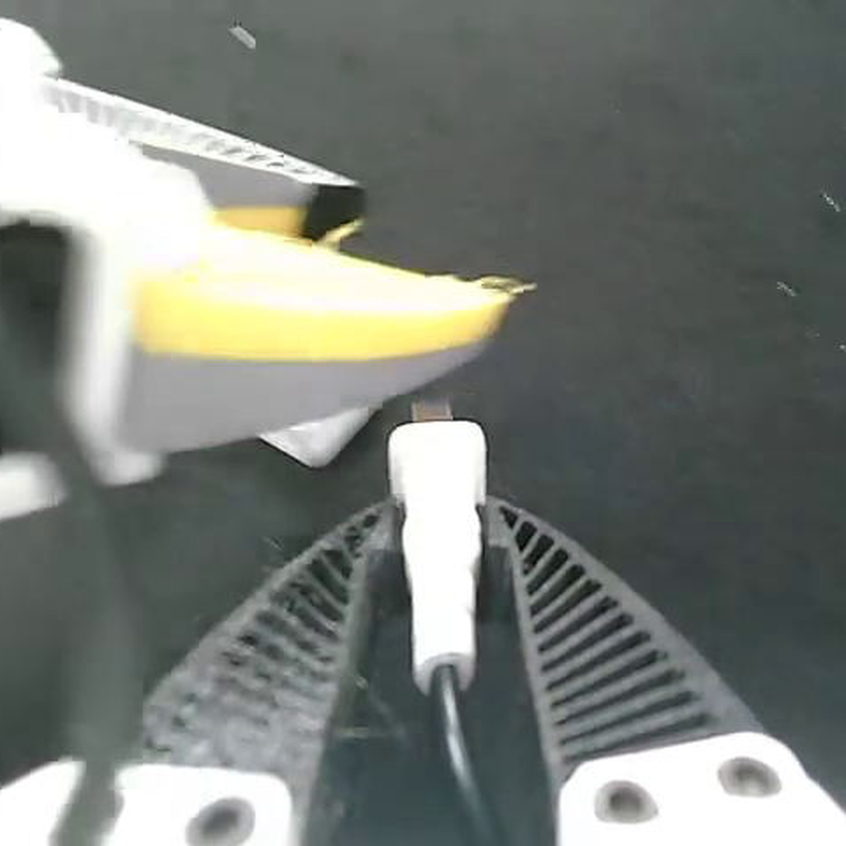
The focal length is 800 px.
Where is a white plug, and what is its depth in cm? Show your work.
Position in the image: (437, 526)
Edges: (437, 420), (437, 668)
Apparent size = 668 - 420 = 248 px
Physical size ≈ 3.8 cm
Depth = focal length × physical size / apparent size = 800 × 3.8 / 248 = 12.3 cm
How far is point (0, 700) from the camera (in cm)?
17.6
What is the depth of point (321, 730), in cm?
8.2
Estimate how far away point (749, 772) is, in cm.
7.9
